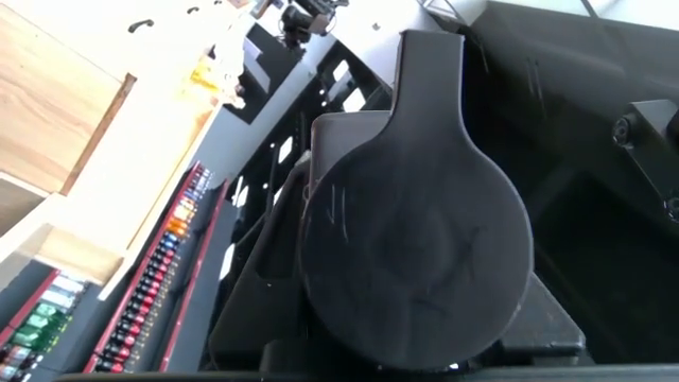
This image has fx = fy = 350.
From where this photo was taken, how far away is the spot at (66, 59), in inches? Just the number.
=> 20.9
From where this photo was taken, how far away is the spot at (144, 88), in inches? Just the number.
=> 22.6
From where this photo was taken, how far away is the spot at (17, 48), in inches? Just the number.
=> 20.3
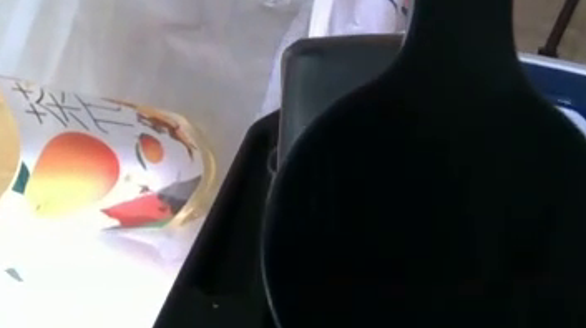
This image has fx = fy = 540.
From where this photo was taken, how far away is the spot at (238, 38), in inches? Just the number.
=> 12.7
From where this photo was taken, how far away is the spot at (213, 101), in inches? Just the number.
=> 13.0
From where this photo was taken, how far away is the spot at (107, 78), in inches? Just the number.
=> 14.2
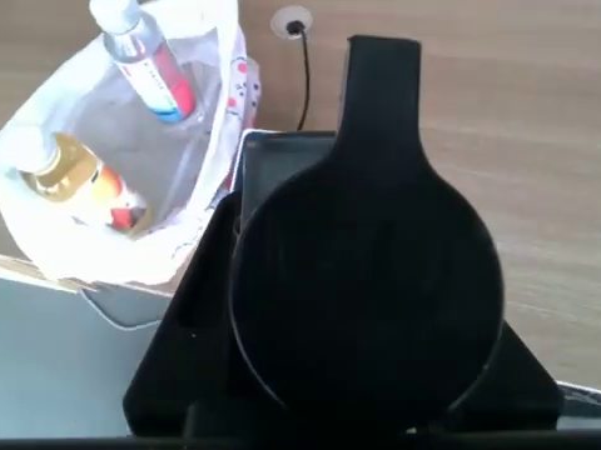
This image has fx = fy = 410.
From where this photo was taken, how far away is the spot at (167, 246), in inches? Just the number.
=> 16.6
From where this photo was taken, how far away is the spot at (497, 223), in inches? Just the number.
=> 18.5
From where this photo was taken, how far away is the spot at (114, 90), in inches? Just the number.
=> 20.2
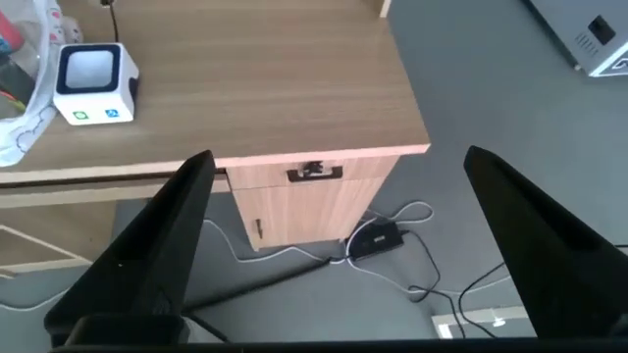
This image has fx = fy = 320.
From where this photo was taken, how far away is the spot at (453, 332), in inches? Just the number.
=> 44.1
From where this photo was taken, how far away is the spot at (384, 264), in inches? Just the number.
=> 48.0
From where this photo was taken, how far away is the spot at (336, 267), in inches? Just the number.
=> 47.0
